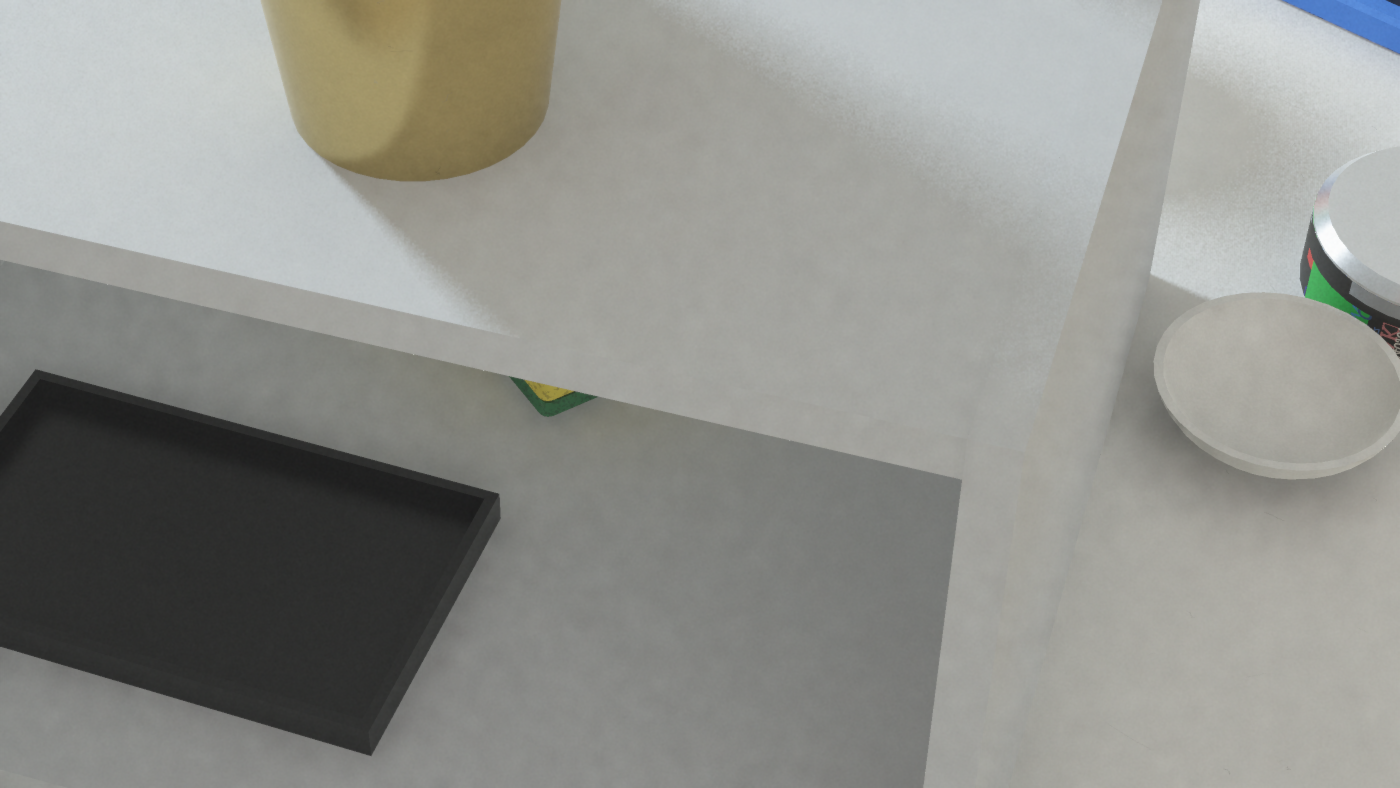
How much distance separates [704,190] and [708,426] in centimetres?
24.8

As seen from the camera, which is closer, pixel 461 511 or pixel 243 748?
pixel 243 748

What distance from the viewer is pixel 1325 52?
99.6 cm

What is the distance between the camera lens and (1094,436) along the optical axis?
0.78 metres

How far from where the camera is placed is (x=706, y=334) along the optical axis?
560 mm

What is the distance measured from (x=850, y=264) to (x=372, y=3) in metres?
0.12

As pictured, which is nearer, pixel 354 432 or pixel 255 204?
pixel 255 204

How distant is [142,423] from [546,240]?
11.27 inches

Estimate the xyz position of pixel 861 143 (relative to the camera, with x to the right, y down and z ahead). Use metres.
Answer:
(0.036, -0.057, 0.605)

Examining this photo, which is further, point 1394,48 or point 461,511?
point 1394,48

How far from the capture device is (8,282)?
876mm

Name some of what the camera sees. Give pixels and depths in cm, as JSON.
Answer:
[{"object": "tray", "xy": [225, 559], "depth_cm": 78.7}]

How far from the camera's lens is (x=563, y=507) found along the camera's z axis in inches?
31.84

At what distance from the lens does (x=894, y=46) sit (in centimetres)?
63.1

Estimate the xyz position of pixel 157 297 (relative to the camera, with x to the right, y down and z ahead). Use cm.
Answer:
(-17.6, -3.1, 87.2)

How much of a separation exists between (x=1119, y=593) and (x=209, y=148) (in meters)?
0.33

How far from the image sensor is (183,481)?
31.87 inches

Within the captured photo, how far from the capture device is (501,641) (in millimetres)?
771
